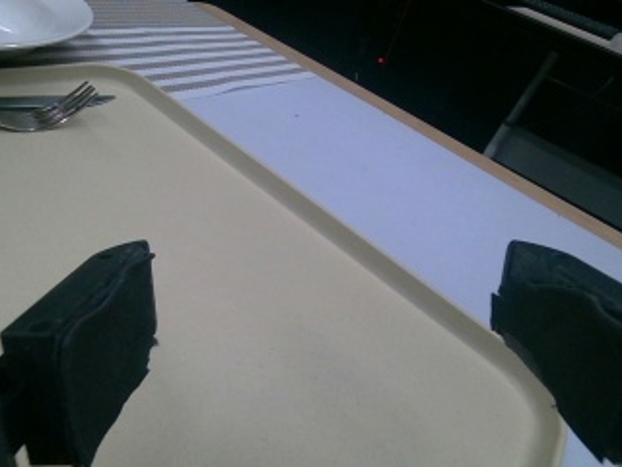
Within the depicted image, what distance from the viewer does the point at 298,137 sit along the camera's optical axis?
0.361 metres

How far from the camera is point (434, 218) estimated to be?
0.326m

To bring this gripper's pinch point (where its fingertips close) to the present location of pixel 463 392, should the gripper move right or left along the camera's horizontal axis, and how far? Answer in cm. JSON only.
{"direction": "right", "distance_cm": 6.9}

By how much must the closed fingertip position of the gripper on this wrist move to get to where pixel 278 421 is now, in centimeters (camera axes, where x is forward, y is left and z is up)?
(5.2, 1.6, -6.7)

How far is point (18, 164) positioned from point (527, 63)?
167.8 cm

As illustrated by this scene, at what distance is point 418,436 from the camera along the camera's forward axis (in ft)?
0.589

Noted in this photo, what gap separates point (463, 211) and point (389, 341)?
0.174 m

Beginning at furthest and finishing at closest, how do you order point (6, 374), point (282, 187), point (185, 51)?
point (185, 51) > point (282, 187) > point (6, 374)

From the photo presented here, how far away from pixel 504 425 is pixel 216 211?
0.603 feet

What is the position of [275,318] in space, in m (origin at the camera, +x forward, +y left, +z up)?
(0.203, 0.017, -0.041)

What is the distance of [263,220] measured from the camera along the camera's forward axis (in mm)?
256

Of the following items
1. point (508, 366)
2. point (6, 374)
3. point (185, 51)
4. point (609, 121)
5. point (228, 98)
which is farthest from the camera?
point (609, 121)

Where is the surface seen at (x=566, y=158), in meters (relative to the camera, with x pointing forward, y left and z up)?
(1.574, -0.928, 0.272)

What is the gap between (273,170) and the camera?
0.925 ft

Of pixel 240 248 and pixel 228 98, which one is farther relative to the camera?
pixel 228 98

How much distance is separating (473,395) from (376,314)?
0.195 ft

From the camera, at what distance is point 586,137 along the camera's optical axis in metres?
1.514

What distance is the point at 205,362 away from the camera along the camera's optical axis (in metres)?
0.173

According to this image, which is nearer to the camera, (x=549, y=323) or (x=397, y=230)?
(x=549, y=323)

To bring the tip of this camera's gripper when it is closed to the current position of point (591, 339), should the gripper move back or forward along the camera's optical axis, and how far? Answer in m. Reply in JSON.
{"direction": "back", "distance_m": 0.045}

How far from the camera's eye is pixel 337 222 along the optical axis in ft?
0.853

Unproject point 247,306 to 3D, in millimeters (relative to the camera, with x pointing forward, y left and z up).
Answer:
(203, 31, -35)

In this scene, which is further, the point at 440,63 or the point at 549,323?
the point at 440,63

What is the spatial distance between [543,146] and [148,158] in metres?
1.663

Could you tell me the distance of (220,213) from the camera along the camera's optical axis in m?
0.249

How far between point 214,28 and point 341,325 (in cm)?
45.4

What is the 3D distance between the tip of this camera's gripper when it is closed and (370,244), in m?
0.143
